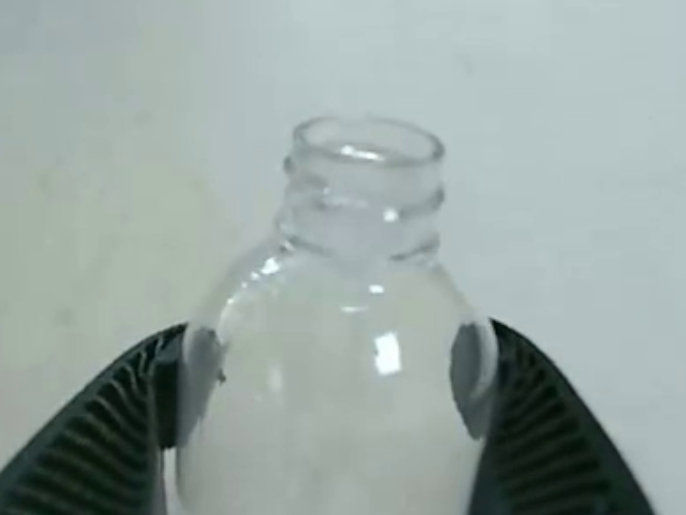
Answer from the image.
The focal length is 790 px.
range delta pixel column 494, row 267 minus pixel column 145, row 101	-5 cm
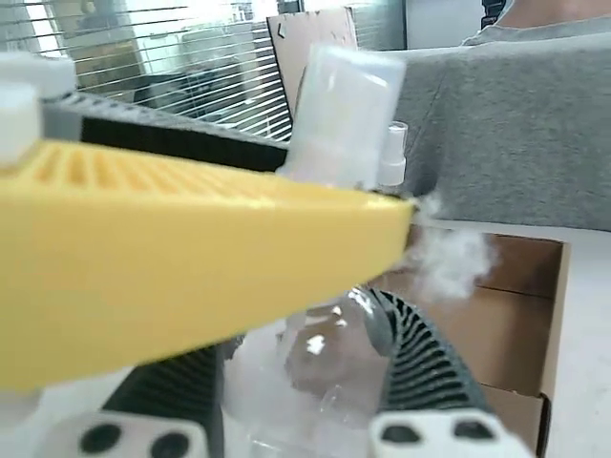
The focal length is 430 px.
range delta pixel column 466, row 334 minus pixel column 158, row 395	29 cm
